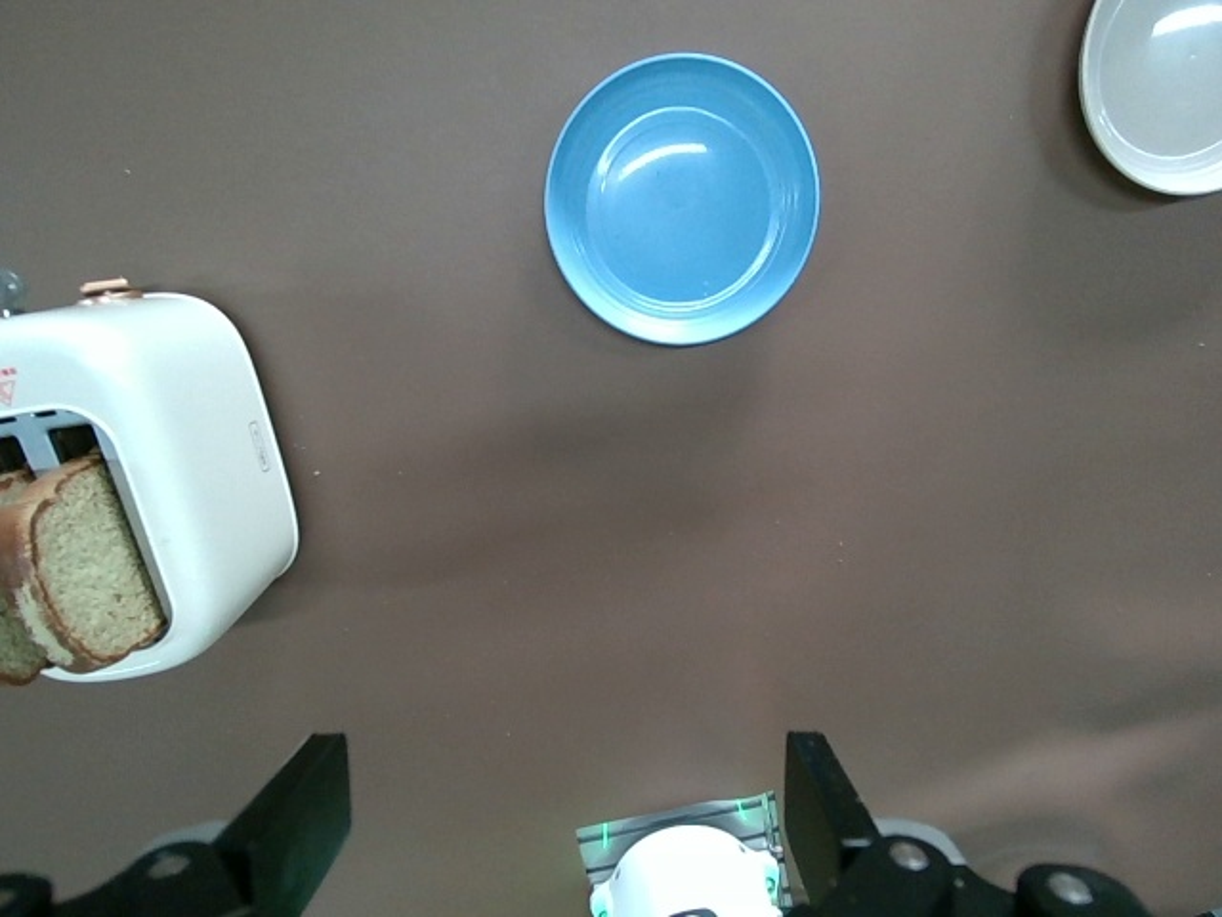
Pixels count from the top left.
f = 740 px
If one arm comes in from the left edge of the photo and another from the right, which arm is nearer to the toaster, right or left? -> left
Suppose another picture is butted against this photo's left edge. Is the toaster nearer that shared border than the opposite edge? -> yes
